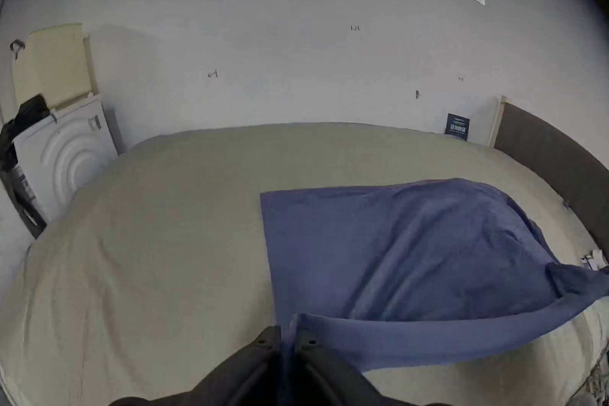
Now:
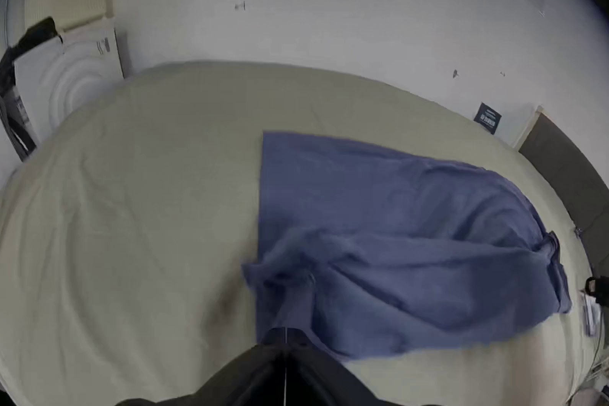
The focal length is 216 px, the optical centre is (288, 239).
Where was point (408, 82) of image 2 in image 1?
[377, 116]
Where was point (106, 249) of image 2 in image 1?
[146, 323]
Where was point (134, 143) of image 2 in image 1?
[148, 227]
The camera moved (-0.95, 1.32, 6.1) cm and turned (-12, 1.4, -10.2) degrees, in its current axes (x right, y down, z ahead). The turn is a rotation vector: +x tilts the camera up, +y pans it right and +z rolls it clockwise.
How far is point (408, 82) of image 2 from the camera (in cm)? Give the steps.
Same point in image 1: (377, 116)
Lens distortion: too large to triangulate
Depth by eye ≈ 70.1 cm
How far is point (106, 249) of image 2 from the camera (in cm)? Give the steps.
Same point in image 1: (146, 323)
Lens distortion: too large to triangulate
Depth by eye ≈ 17.2 cm
